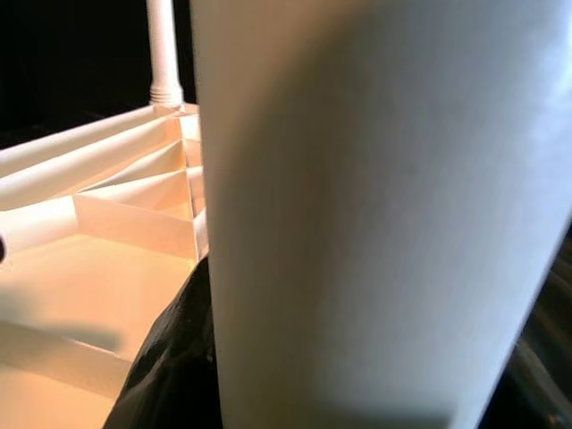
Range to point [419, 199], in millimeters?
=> approx. 48 millimeters
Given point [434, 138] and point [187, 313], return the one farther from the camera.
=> point [187, 313]
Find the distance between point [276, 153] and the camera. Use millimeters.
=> approx. 48 millimeters
